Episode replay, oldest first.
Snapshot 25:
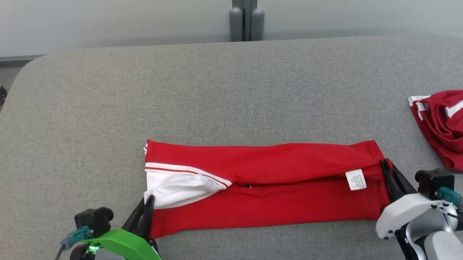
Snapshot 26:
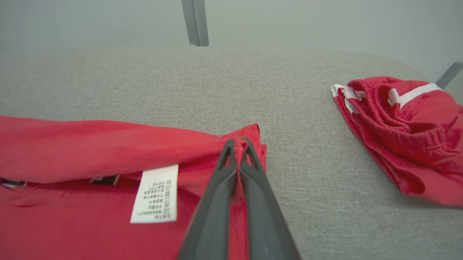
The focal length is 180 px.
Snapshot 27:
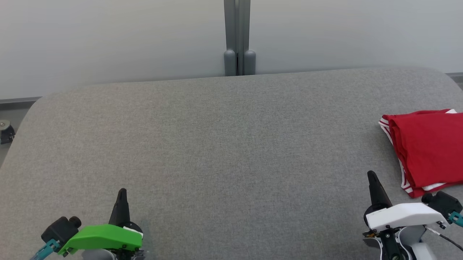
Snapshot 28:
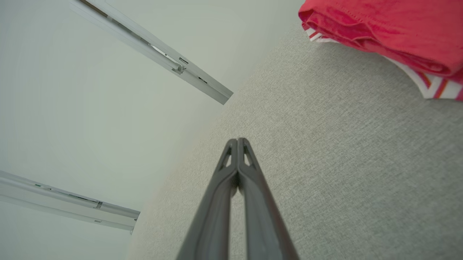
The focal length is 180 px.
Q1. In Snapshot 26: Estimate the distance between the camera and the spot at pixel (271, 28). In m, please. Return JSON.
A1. {"estimate_m": 0.598}

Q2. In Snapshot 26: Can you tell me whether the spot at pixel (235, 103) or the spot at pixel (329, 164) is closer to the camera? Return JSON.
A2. {"estimate": "spot at pixel (329, 164)"}

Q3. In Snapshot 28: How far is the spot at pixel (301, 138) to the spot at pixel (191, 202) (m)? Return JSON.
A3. {"estimate_m": 0.223}

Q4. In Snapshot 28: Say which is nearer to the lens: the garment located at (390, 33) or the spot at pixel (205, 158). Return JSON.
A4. {"estimate": "garment located at (390, 33)"}

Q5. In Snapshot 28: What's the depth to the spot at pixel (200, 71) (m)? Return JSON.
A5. {"estimate_m": 0.697}

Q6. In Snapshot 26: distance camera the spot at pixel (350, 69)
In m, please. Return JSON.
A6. {"estimate_m": 0.307}

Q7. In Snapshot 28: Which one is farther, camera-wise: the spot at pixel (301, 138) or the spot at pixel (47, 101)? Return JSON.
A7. {"estimate": "spot at pixel (47, 101)"}

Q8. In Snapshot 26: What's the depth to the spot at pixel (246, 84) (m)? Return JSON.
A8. {"estimate_m": 0.267}

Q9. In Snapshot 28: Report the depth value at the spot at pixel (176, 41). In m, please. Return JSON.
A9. {"estimate_m": 0.629}

